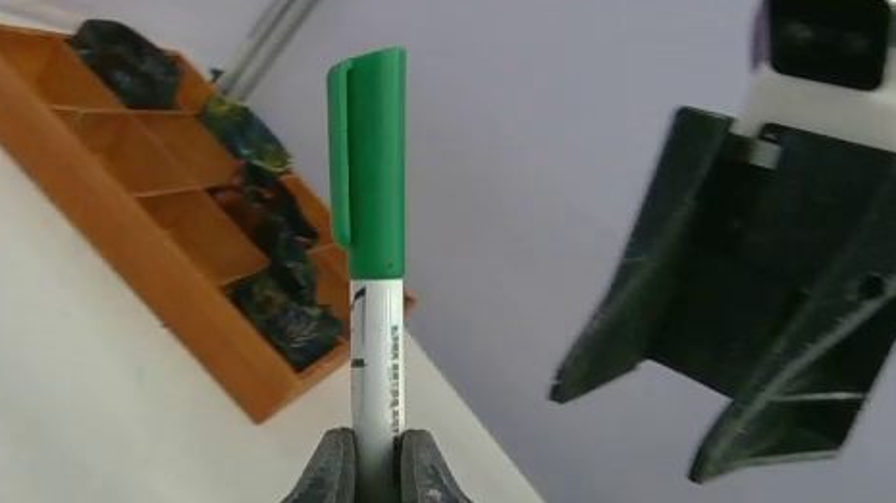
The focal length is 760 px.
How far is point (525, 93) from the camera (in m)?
0.780
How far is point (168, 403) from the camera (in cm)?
47.4
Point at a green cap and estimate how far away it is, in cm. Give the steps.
Location: (368, 81)
Opposite edges: (367, 54), (367, 278)
Size in pixels = 278 - 54 = 224 px
Real size ~ 3.9 cm
Depth = focal length * real size / size in pixels = 760 * 3.9 / 224 = 13.2 cm
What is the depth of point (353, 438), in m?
0.136
